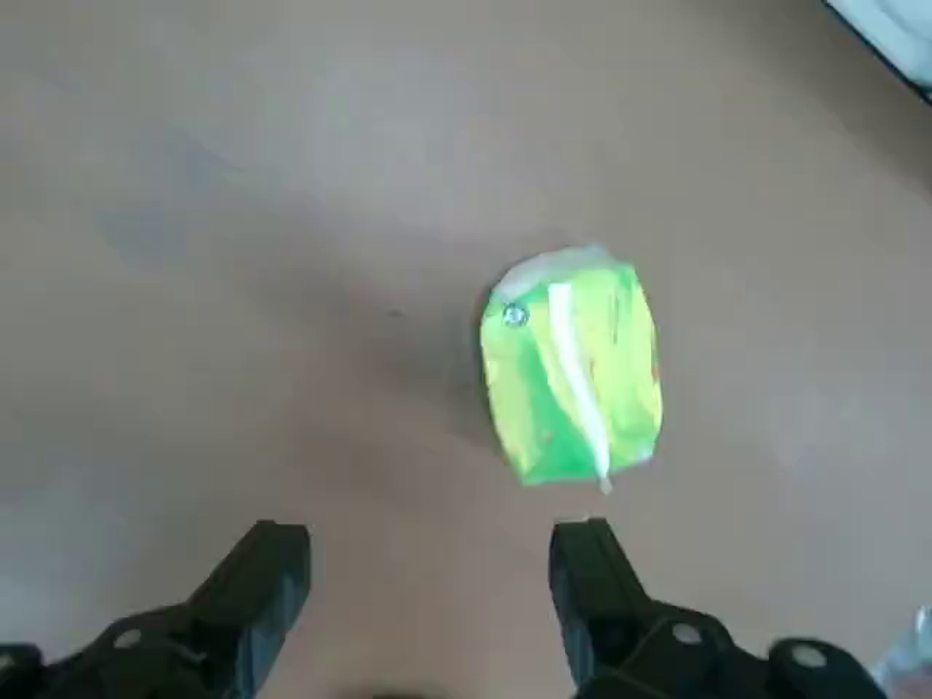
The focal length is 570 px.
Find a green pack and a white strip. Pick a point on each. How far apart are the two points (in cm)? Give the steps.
Green pack: pixel (568, 334), depth ≈ 34.3 cm
White strip: pixel (558, 291), depth ≈ 33.5 cm
Difference in the image plane ≈ 2.6 cm
Depth difference = 34.3 − 33.5 = 0.8 cm
Distance = √(difference in the image plane² + depth difference²) = √(2.6² + 0.8²) = 2.7 cm
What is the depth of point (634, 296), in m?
0.353
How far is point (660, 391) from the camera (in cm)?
42.0
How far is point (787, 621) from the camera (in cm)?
49.2
